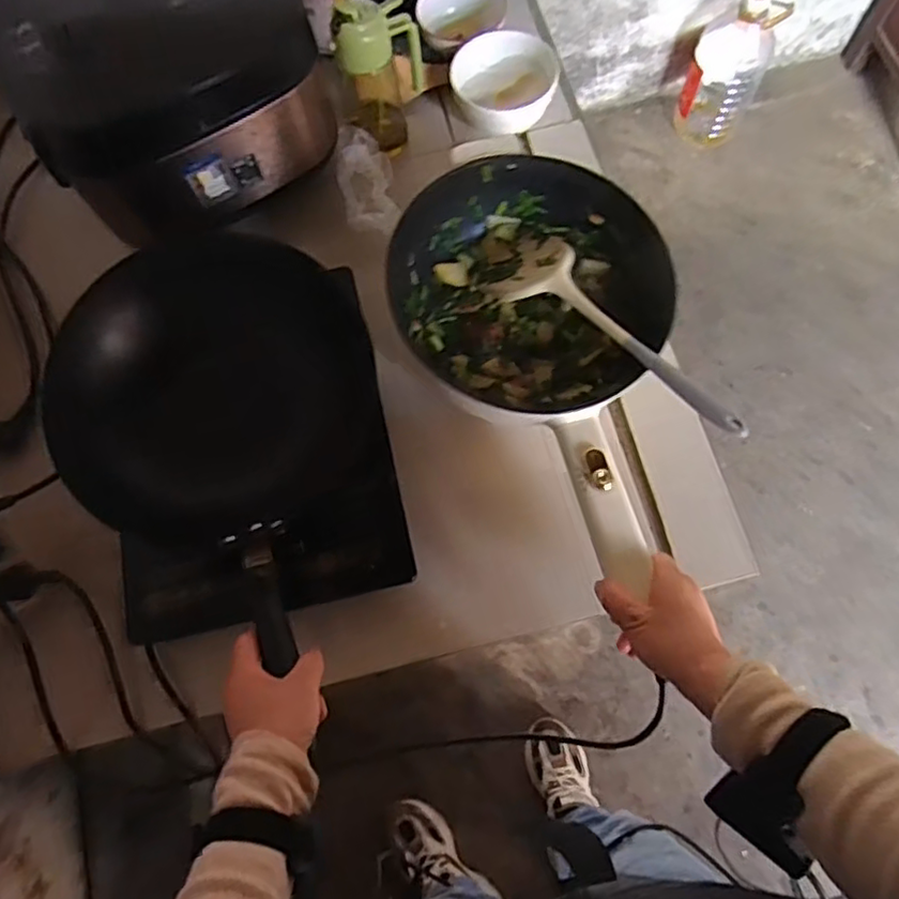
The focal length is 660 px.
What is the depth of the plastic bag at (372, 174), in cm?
78.9
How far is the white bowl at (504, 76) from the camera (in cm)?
83.2
